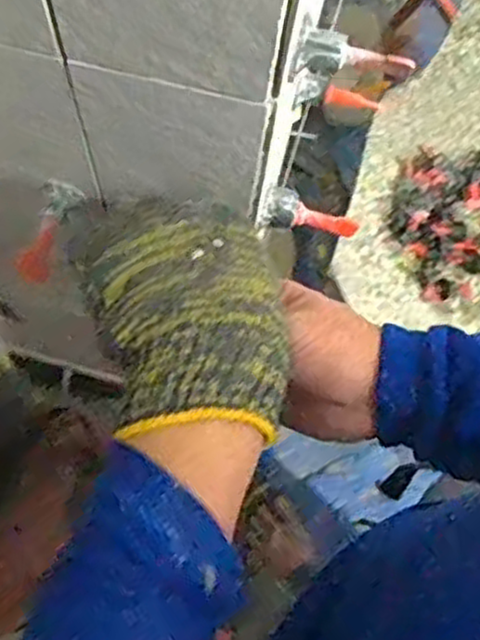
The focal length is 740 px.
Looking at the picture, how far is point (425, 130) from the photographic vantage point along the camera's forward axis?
116.3cm

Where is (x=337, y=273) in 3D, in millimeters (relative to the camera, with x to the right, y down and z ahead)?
(139, -70, 1090)

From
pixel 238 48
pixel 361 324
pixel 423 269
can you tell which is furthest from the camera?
pixel 423 269

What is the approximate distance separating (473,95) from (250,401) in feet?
3.11

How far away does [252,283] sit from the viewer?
351 mm

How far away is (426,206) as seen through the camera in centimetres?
110.1

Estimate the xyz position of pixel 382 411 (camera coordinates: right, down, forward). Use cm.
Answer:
(7.6, 4.8, 42.3)

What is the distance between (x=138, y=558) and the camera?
0.35 meters

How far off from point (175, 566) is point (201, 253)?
5.64 inches

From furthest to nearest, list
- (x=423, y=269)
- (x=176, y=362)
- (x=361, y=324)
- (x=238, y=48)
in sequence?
(x=423, y=269), (x=361, y=324), (x=176, y=362), (x=238, y=48)

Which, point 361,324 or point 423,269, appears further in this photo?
point 423,269

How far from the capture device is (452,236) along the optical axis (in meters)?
1.13

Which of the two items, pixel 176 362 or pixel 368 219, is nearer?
pixel 176 362

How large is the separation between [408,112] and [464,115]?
0.270 feet

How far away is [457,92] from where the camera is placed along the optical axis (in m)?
1.12

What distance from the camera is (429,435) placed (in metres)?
0.42

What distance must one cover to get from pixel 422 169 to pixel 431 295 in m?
0.19

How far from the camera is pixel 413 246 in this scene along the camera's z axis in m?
1.11

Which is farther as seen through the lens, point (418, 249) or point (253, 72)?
point (418, 249)

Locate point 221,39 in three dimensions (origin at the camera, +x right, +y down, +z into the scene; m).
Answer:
(-0.007, -0.106, 0.269)

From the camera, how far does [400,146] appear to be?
3.863 feet

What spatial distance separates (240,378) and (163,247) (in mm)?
70

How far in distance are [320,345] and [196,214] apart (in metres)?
0.11
